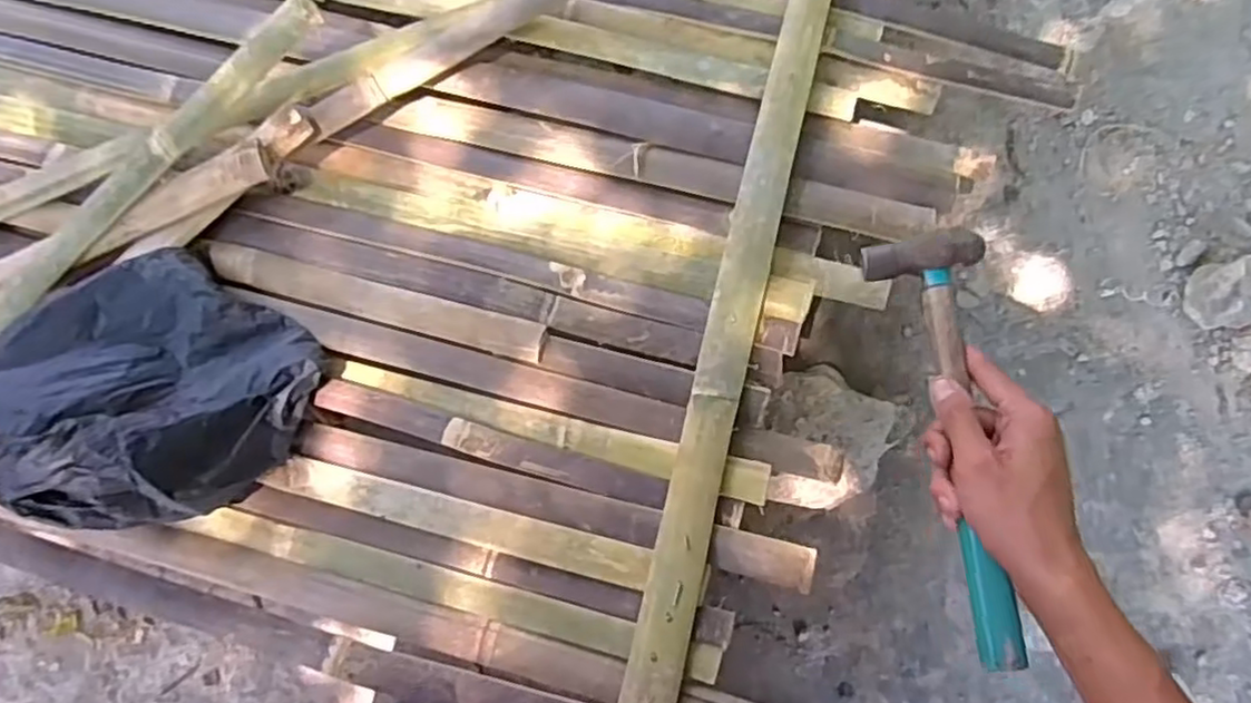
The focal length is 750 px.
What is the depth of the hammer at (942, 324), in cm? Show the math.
Edge pixels: (942, 229), (988, 670)
Physical size parallel to the image plane ≈ 28.5 cm
Apparent size = √((988 − 942)² + (670 − 229)²) = 443 px
Distance = focal length × physical size ÷ apparent size = 750 × 28.5 ÷ 443 = 48.3 cm
